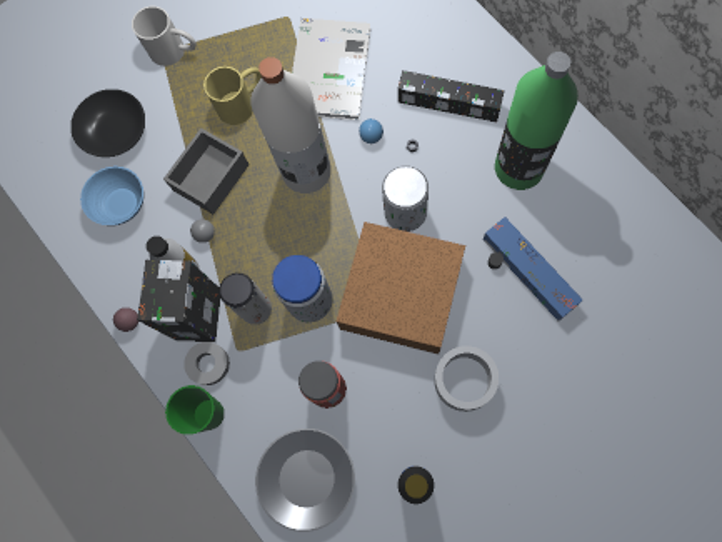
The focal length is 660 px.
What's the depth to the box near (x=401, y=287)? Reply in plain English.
I'd say 103.3 cm.
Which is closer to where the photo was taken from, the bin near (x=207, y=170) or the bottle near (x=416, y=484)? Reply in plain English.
The bottle is closer.
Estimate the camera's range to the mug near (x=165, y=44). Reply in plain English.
About 120.1 cm from the camera.
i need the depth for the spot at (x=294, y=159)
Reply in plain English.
103.4 cm, roughly.
